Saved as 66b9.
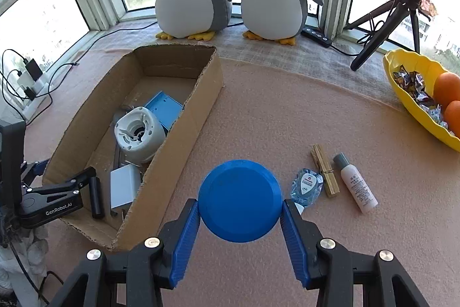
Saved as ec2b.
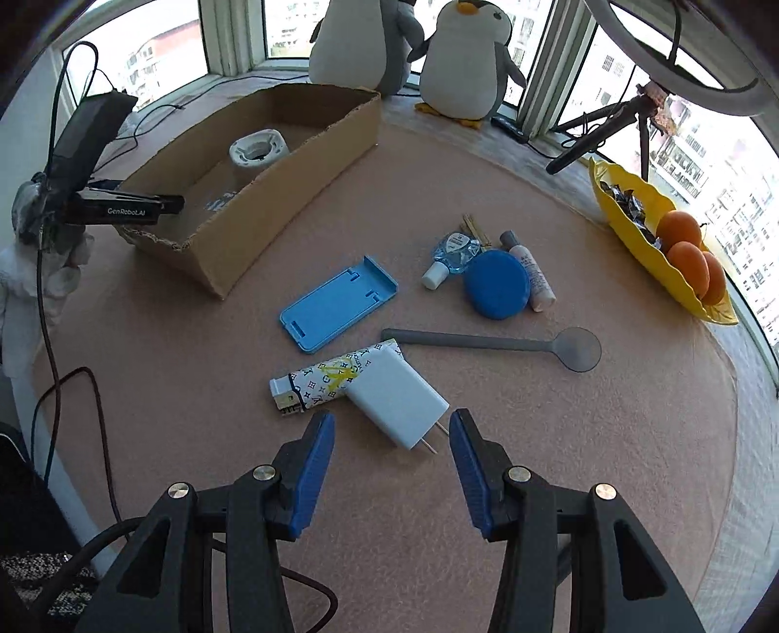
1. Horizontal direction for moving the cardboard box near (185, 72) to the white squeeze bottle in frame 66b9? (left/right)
right
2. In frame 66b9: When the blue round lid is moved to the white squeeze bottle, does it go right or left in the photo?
right
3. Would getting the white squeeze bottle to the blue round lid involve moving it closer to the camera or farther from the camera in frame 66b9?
closer
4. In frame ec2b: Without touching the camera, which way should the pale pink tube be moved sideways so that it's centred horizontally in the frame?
left
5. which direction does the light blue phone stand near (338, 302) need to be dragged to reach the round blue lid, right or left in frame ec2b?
right
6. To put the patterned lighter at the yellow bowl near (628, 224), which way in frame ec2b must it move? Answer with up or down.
up
